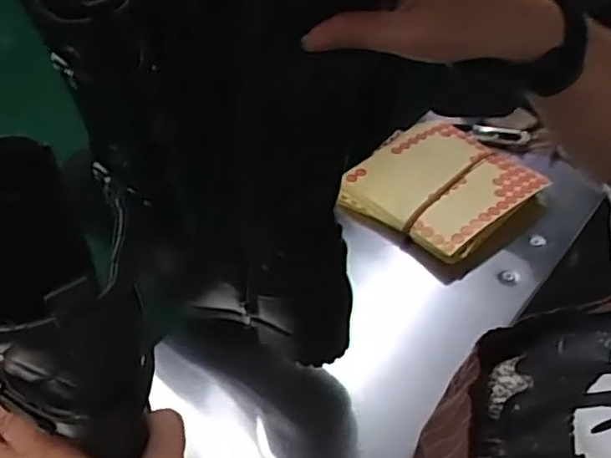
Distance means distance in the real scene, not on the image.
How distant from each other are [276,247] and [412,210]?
0.26 m

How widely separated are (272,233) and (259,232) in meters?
0.01

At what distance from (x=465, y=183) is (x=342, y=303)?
0.29 m

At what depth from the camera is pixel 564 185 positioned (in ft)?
2.53

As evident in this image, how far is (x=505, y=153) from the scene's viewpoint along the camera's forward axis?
0.81 meters

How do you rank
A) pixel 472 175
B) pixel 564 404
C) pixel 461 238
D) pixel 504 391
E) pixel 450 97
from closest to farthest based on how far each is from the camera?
pixel 564 404
pixel 504 391
pixel 450 97
pixel 461 238
pixel 472 175

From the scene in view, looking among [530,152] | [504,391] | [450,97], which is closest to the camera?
[504,391]

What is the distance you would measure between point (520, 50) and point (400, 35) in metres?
0.07

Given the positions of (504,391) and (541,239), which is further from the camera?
(541,239)

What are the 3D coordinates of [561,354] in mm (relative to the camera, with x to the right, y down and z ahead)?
(124, 61, 317)

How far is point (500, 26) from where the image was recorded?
35.9cm

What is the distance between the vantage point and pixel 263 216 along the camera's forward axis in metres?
0.47

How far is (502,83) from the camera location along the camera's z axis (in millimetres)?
411

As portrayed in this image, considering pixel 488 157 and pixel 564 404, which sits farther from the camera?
pixel 488 157

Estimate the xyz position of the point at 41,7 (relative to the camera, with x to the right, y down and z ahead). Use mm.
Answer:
(-209, -175, 516)

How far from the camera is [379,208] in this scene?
70.9 centimetres

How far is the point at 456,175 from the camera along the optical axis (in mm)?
736

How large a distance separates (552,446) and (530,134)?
0.60m

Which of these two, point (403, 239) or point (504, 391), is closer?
point (504, 391)

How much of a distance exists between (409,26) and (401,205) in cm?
37.1

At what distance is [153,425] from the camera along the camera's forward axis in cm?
32.2

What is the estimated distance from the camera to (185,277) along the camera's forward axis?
0.56 m

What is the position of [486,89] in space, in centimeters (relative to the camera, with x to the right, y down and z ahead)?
(11.5, -8.8, 41.3)
